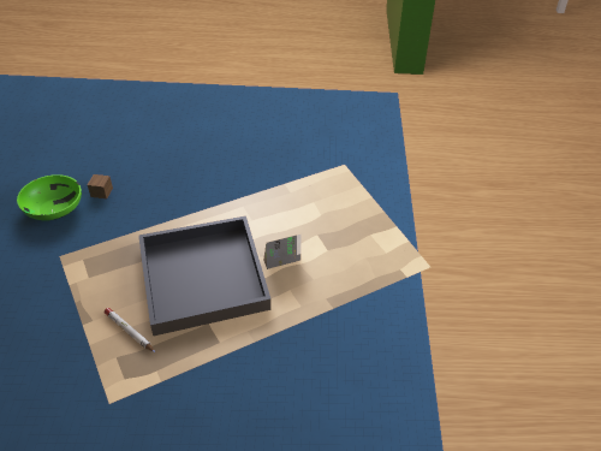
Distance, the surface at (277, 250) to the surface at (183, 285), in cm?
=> 13 centimetres
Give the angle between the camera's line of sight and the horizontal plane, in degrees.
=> 46 degrees
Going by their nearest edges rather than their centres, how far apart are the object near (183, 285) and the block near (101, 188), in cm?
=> 12 centimetres
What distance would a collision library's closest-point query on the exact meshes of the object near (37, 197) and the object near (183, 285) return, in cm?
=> 11 centimetres
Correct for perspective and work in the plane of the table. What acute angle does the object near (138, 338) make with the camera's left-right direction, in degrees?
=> 42 degrees
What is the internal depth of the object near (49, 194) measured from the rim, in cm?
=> 3 centimetres
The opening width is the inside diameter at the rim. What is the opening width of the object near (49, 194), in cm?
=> 8 centimetres
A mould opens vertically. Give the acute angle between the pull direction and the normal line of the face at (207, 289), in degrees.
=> 0 degrees
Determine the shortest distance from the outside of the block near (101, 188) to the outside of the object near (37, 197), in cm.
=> 1 centimetre
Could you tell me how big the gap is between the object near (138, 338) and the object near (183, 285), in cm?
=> 1 centimetre
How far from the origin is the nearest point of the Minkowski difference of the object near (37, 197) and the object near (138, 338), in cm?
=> 18 centimetres
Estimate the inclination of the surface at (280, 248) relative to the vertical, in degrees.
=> 0 degrees
